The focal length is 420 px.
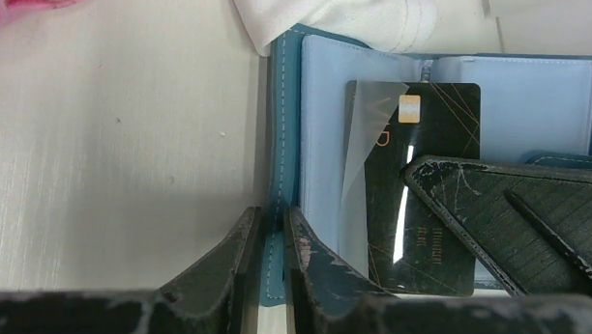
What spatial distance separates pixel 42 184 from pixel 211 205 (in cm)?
5.2

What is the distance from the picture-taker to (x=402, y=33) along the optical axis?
16.4 cm

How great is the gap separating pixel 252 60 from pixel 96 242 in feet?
0.261

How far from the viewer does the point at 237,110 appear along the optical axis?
0.146 m

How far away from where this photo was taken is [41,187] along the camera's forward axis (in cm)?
11.4

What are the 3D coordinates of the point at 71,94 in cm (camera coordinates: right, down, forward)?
(-6.5, -2.1, 11.7)

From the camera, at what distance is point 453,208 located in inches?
6.26

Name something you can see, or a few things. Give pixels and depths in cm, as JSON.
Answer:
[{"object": "gold chip", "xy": [409, 109], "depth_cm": 16.3}]

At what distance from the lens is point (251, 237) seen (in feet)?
0.365

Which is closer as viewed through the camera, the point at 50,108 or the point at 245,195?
the point at 50,108

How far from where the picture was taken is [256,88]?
149 mm

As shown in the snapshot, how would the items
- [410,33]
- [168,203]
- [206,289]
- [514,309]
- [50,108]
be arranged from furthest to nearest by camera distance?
[410,33]
[168,203]
[50,108]
[206,289]
[514,309]

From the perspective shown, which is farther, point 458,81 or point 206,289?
point 458,81

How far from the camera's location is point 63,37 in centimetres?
11.5

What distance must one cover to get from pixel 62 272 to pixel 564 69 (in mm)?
193

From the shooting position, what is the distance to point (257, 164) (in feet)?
0.497

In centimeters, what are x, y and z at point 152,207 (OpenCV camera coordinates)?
(-4.6, 1.3, 13.2)

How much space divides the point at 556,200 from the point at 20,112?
174mm
